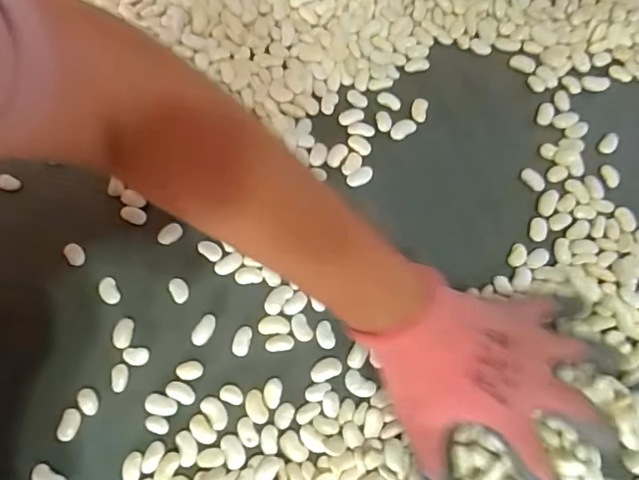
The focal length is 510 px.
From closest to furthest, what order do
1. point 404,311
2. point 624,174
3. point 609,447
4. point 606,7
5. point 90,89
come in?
point 90,89 < point 404,311 < point 609,447 < point 624,174 < point 606,7

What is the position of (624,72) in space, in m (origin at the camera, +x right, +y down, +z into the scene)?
(0.266, -0.146, 0.445)

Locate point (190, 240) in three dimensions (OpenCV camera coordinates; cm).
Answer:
(-10.0, 0.0, 39.5)

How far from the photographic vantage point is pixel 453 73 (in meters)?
0.447

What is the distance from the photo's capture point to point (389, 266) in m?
0.282

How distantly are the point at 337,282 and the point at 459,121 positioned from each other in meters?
0.215

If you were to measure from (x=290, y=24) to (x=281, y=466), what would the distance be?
1.191ft

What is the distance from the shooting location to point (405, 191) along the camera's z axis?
414 millimetres

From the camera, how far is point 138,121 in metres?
0.265

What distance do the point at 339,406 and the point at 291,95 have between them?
0.822 ft

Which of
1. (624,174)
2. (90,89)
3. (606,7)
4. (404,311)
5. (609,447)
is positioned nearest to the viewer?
(90,89)

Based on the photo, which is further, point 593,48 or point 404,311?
point 593,48

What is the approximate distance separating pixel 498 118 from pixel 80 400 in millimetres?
390

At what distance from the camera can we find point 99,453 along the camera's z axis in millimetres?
353

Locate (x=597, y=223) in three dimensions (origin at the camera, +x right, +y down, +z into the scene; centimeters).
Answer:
(21.8, -1.3, 40.1)

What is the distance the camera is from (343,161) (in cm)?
41.4

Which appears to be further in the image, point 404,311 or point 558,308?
point 558,308

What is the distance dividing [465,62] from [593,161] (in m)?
0.138

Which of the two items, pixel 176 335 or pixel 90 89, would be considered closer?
pixel 90 89

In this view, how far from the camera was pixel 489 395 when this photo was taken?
1.010ft

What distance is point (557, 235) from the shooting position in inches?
15.76

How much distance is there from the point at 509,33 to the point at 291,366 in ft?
1.130

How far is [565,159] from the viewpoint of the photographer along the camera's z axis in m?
0.418
